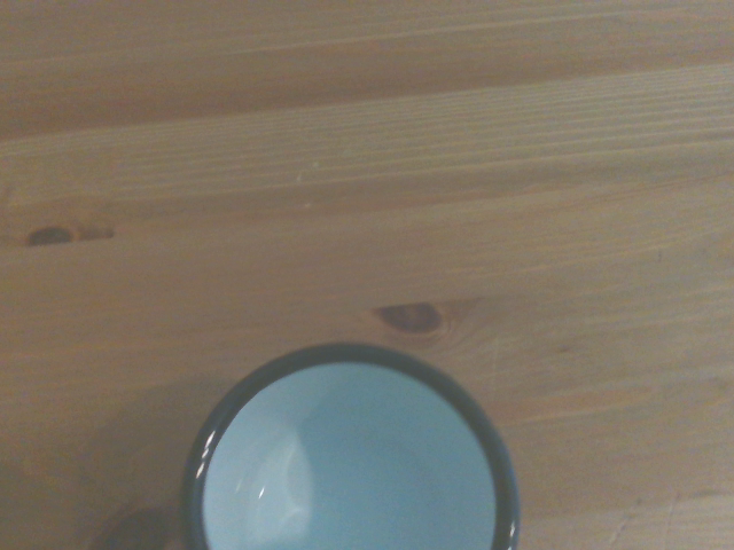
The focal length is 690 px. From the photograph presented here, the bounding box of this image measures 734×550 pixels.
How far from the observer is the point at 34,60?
1.095 feet

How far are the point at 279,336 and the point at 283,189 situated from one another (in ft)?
0.223

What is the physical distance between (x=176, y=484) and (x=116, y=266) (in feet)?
0.312

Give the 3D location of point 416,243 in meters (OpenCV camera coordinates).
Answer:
(0.023, -0.017, 0.299)

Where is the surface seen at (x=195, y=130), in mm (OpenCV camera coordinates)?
(-77, -70, 319)

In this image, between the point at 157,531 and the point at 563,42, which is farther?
the point at 563,42

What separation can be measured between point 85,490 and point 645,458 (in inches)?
8.31

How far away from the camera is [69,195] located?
1.005 ft

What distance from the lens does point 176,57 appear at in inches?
13.18

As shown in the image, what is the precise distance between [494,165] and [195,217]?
135mm

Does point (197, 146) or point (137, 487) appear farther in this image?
point (197, 146)

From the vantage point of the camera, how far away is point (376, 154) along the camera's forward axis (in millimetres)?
315

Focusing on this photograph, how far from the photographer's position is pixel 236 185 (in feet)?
1.012

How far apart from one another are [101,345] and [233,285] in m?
0.057

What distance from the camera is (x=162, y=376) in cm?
27.7

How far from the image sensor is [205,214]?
0.303m

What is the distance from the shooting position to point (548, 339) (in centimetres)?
28.3

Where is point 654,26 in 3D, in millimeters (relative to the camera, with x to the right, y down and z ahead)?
(143, -126, 344)

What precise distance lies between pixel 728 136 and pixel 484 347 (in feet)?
0.508

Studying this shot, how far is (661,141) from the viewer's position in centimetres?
31.8

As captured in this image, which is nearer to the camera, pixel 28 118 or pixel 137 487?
pixel 137 487
